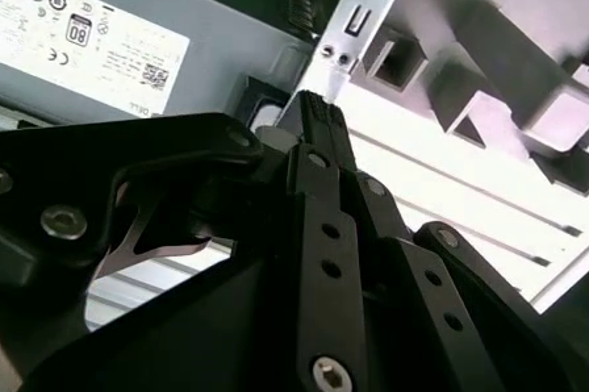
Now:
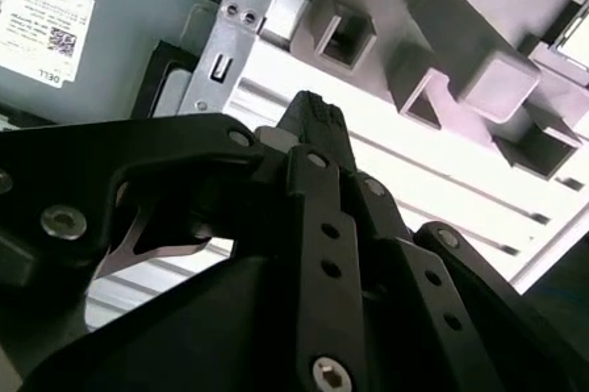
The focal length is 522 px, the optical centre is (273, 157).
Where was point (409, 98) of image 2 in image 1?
[456, 118]
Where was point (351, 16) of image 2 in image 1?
[400, 39]
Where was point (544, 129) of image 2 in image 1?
[586, 148]
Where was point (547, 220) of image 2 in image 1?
[579, 232]
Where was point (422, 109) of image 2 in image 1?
[467, 129]
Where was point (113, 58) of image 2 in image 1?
[203, 92]
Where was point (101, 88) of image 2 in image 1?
hidden
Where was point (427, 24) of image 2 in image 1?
[477, 48]
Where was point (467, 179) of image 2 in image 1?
[503, 193]
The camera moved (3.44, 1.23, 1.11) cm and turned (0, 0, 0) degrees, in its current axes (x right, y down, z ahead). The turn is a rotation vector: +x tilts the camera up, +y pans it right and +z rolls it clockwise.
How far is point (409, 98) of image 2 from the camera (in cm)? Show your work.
Same point in image 1: (456, 118)
Lens distortion: small
Without the rotation = (456, 118) rotated by (0, 0, 0) degrees = (456, 118)
Parallax in x = 456 - 409 = 47 px
Pixels from centre = 456 - 273 = 183 px
Depth = (focal length * move right - pixels from centre * move ahead) / parallax = (522 * 3.44 - 183 * 1.11) / 47 = (1795.68 - 203.13) / 47 = 1592.55 / 47 = 33.9 cm
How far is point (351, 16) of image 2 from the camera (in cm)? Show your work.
Same point in image 1: (400, 39)
Lens distortion: small
Without the rotation = (400, 39) rotated by (0, 0, 0) degrees = (400, 39)
Parallax in x = 400 - 351 = 49 px
Pixels from centre = 400 - 273 = 127 px
Depth = (focal length * move right - pixels from centre * move ahead) / parallax = (522 * 3.44 - 127 * 1.11) / 49 = (1795.68 - 140.97) / 49 = 1654.71 / 49 = 33.8 cm
